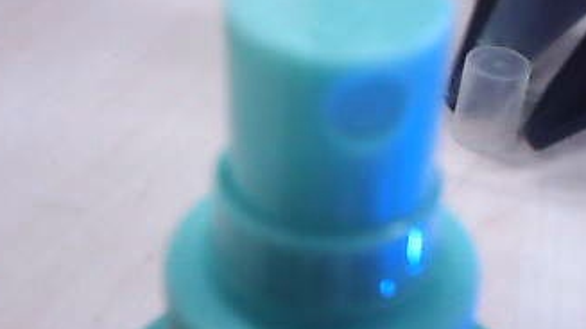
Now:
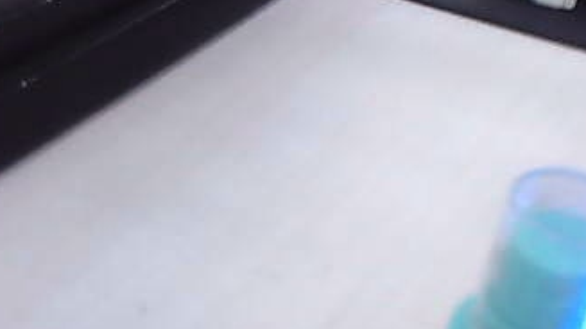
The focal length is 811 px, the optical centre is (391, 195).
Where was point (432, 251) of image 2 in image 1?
hidden
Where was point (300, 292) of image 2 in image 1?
[106, 225]
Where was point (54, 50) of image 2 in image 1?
out of view
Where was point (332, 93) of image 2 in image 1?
out of view
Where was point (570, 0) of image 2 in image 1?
out of view
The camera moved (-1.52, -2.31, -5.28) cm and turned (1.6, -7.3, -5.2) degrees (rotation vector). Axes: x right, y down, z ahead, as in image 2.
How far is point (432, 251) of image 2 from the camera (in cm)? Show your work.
Same point in image 1: hidden, so can't triangulate
Depth by eye ≈ 28.1 cm
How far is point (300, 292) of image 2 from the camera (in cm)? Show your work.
Same point in image 1: (106, 225)
Lens distortion: small
Corrected for the turn = (106, 225) rotated by (-1.6, 7.3, 5.2) degrees = (215, 226)
Disparity in x = 215 - 300 = -85 px
Pixels from centre = 215 - 391 = -176 px
Depth = (focal length * move right - pixels from centre * move ahead) / disparity = (811 * (-1.52) - (-176) * (-5.28)) / (-85) = (-1232.72 - 929.28) / (-85) = -2162 / (-85) = 25.4 cm
